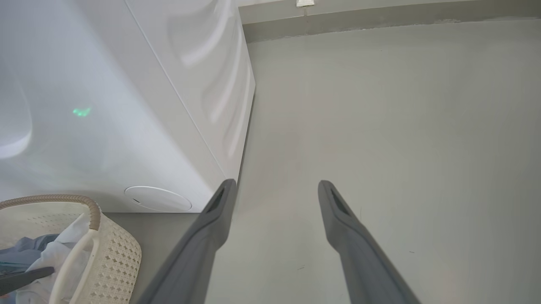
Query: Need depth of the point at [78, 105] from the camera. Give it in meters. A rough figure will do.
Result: 0.19 m
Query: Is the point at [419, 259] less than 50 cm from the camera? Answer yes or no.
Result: yes
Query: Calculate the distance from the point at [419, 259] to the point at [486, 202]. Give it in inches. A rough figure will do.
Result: 6 in
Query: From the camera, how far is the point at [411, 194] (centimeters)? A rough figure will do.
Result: 36 cm
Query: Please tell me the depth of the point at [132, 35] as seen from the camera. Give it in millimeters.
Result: 171 mm
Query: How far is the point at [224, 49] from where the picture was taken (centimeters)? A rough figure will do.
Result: 38 cm
